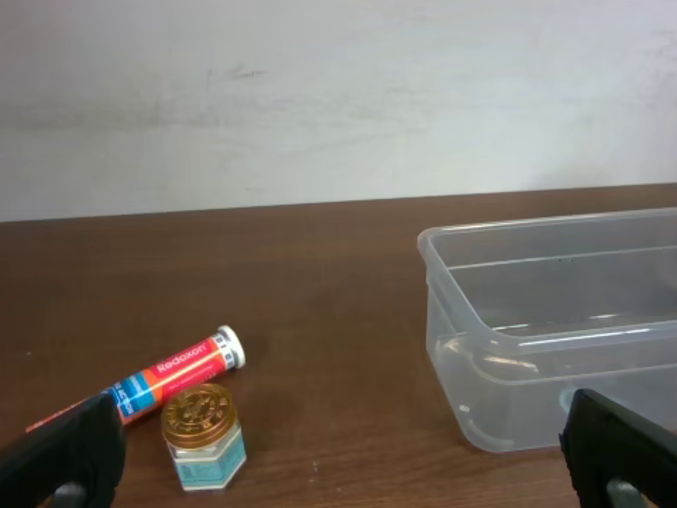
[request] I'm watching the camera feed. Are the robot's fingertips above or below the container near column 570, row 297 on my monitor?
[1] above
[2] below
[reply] [2] below
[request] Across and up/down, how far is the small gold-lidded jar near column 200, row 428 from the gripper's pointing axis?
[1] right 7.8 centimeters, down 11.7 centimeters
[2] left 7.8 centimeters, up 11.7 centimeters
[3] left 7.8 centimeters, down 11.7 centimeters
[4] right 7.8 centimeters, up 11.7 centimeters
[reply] [3] left 7.8 centimeters, down 11.7 centimeters
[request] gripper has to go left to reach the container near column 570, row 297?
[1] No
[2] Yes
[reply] [1] No
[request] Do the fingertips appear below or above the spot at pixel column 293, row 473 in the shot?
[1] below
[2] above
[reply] [2] above
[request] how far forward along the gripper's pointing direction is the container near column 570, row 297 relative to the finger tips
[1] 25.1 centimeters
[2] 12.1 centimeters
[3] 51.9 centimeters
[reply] [1] 25.1 centimeters
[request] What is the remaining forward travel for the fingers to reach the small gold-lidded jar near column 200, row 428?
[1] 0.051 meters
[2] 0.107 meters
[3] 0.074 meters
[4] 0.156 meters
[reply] [2] 0.107 meters
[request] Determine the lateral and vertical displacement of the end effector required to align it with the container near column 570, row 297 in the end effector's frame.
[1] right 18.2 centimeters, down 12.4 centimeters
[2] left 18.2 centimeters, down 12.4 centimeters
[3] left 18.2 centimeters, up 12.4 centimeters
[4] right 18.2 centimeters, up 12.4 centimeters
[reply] [1] right 18.2 centimeters, down 12.4 centimeters
